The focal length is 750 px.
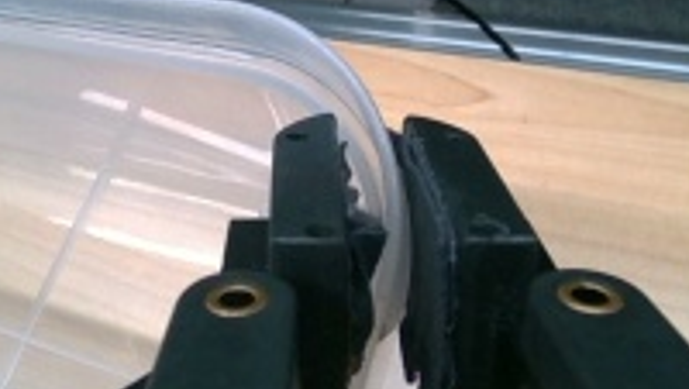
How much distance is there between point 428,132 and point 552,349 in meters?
0.04

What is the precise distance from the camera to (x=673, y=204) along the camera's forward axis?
23.5 centimetres

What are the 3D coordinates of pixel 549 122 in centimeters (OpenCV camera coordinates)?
(7.0, -2.5, 26.0)

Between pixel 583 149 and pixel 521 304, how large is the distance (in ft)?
0.61

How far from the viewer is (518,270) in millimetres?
79

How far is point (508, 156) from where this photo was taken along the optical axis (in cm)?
25.5

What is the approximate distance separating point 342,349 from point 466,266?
0.01 metres

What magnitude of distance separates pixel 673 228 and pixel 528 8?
1.06 metres

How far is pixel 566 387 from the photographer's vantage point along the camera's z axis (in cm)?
6.6

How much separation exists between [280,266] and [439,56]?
222 mm

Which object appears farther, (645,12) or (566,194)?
(645,12)

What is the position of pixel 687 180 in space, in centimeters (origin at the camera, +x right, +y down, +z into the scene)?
(10.7, -0.5, 23.9)

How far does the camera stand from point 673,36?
114.2 centimetres

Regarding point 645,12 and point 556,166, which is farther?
point 645,12

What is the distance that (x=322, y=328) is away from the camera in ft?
0.26

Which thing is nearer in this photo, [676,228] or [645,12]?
[676,228]

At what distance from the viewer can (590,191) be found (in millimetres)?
243

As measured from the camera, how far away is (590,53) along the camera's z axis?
114.3 centimetres

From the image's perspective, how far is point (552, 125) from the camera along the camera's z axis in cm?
25.9

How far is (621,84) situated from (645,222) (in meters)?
0.06

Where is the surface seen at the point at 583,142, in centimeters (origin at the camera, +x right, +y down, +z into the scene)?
(8.0, -1.8, 25.3)
